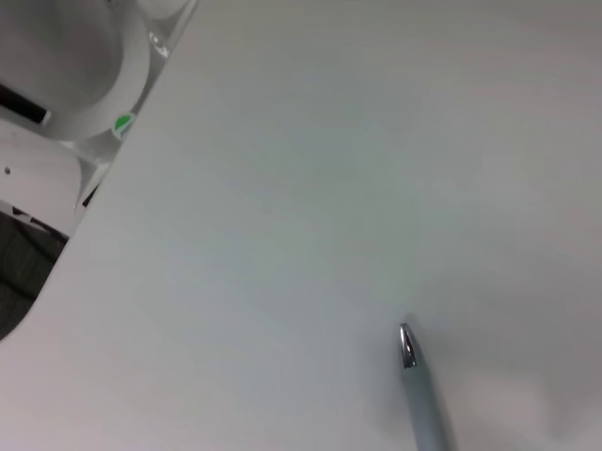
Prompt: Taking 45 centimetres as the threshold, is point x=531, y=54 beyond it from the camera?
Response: no

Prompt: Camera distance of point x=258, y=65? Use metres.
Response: In this image, the depth of point x=258, y=65 is roughly 0.235 metres.

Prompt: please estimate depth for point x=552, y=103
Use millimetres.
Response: In this image, the depth of point x=552, y=103 is roughly 226 millimetres.

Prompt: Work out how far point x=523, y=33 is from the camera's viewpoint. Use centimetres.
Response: Point x=523, y=33 lies at roughly 23.0 centimetres from the camera.

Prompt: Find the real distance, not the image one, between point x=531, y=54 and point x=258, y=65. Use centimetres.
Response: A string stretched from point x=531, y=54 to point x=258, y=65 would measure 11.0 centimetres.

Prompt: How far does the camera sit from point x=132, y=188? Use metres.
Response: Point x=132, y=188 has a depth from the camera of 0.233 metres.

